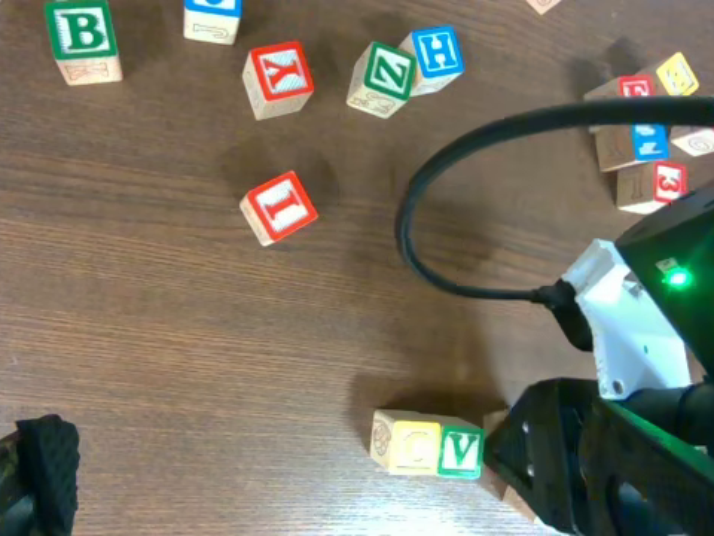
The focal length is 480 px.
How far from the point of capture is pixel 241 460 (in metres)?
0.28

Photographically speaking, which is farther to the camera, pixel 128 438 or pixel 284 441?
pixel 284 441

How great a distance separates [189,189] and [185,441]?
14.4 cm

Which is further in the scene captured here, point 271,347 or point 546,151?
point 546,151

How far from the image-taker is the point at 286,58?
26.7 cm

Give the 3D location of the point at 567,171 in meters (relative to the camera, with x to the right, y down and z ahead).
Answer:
(0.155, -0.071, 0.373)

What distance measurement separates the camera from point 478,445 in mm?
296

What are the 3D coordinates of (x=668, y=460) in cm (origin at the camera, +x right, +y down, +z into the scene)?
(4.2, 2.6, 7.0)

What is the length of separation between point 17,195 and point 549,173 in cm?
34.7

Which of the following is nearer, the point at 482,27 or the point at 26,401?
the point at 26,401

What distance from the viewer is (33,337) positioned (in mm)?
240

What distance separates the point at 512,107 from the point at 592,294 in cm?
17.2

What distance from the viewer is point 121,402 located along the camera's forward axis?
25.4cm

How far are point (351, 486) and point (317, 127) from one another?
0.23 meters

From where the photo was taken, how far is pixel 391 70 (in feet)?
0.95

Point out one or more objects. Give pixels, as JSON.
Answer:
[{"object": "black cable", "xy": [436, 160]}]

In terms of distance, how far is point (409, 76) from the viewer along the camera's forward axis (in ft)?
0.97

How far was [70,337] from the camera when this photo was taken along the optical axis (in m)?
0.25
